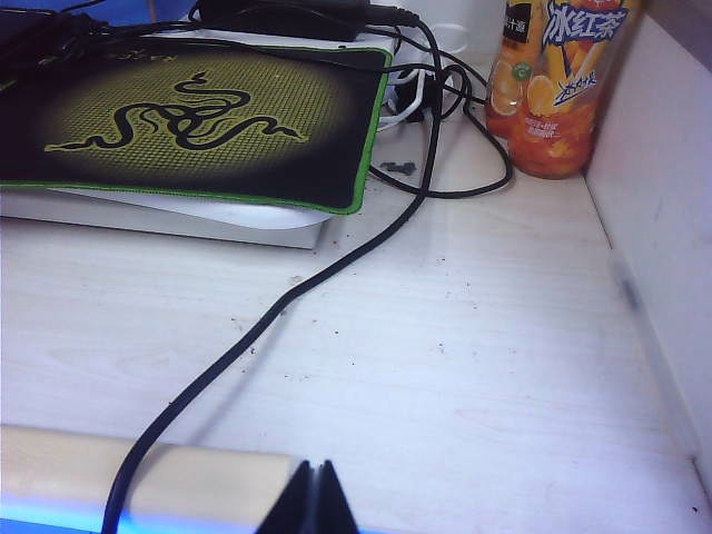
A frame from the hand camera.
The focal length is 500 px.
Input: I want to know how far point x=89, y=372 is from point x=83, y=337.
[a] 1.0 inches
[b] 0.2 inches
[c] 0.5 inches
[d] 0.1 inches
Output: a
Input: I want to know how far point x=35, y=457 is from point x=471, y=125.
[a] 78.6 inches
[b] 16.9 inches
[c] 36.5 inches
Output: b
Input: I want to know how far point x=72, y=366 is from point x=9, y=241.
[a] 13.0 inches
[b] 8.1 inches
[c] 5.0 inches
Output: c
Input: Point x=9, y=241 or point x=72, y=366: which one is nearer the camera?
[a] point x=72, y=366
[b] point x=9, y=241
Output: a
